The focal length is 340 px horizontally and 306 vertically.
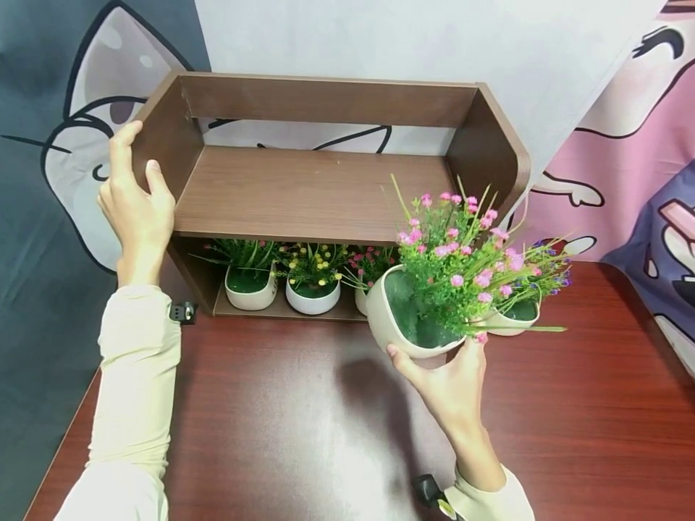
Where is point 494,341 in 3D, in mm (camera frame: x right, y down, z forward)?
(262, 161, 629)

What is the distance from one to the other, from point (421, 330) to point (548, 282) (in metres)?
0.292

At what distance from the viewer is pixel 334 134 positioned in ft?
1.650

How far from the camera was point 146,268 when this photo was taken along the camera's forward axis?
12.70 inches

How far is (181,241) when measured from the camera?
0.447 m

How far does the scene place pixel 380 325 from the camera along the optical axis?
371mm

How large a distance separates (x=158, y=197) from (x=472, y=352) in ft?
1.174

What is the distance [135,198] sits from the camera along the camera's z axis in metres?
0.313

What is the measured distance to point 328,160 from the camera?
1.691 feet

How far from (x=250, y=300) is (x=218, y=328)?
0.088m

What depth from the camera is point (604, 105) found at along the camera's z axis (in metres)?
0.477

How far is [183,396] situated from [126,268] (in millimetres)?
303

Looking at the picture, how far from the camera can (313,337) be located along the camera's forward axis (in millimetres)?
610

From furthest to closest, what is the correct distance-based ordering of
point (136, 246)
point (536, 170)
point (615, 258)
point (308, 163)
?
point (615, 258) → point (536, 170) → point (308, 163) → point (136, 246)

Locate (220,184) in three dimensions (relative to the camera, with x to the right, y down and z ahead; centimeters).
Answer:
(-17.6, -11.7, 45.7)

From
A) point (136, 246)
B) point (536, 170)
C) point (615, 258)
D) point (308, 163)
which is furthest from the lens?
point (615, 258)

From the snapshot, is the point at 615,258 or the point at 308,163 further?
the point at 615,258

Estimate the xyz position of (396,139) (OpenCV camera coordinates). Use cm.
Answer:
(7.5, -20.9, 53.6)

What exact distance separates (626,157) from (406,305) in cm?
46.7

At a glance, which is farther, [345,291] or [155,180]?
[345,291]

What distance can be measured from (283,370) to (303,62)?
19.71 inches

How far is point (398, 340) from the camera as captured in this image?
346 mm

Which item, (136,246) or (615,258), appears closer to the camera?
(136,246)
